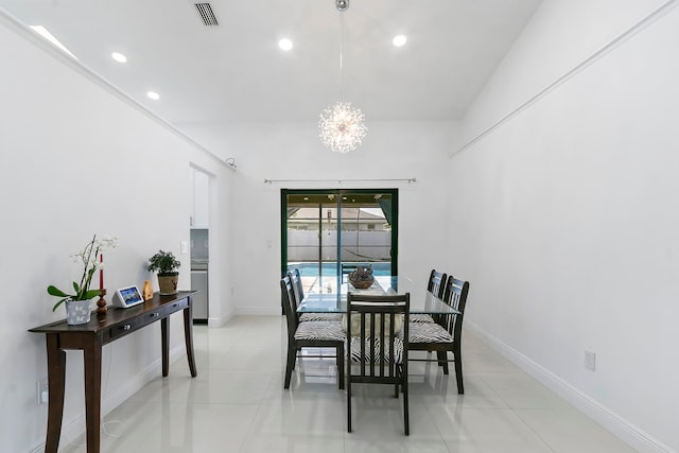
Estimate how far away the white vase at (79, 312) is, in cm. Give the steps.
Opposite edges: (65, 312), (91, 312)
Real span ≈ 14.5 cm
Span in the image = 91 - 65 = 26 px
Focal length ≈ 320 px
Distance from the camera = focal length * real span / span in the image = 320 * 14.5 / 26 = 178.5 cm
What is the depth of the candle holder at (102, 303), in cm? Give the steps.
Opposite edges: (101, 288), (101, 315)
Real span ≈ 17.1 cm
Span in the image = 315 - 288 = 27 px
Distance from the camera = focal length * real span / span in the image = 320 * 17.1 / 27 = 202.7 cm
